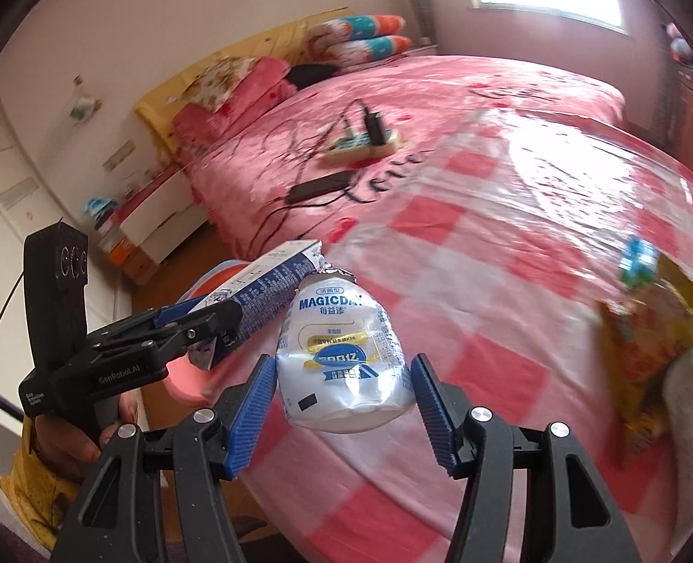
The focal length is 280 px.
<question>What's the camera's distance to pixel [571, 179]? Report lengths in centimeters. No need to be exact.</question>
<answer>~22 centimeters</answer>
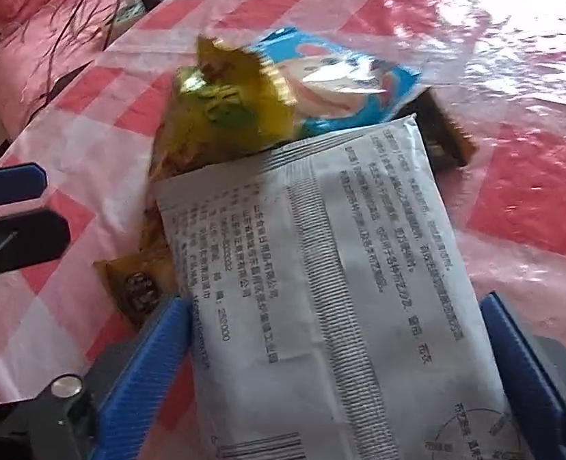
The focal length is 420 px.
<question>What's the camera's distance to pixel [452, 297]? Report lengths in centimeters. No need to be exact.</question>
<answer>~10 centimeters</answer>
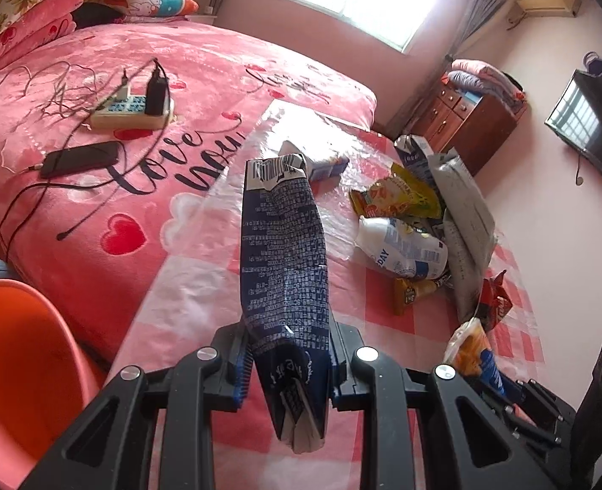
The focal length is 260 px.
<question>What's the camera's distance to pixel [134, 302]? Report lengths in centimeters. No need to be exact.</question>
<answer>~21 centimeters</answer>
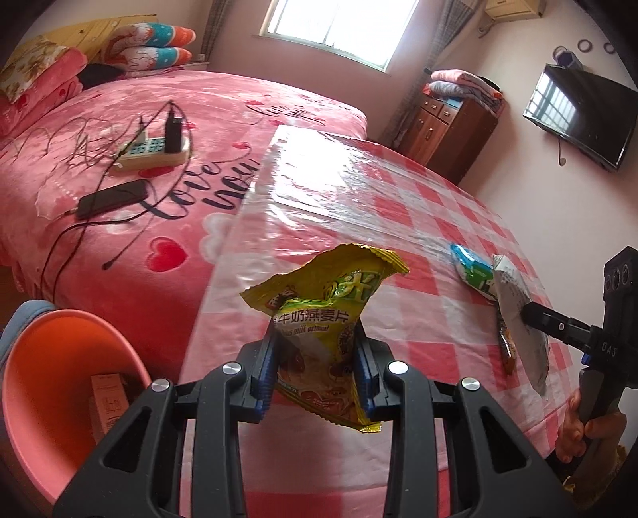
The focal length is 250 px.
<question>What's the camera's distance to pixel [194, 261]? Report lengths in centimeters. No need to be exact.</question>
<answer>~27 centimeters</answer>
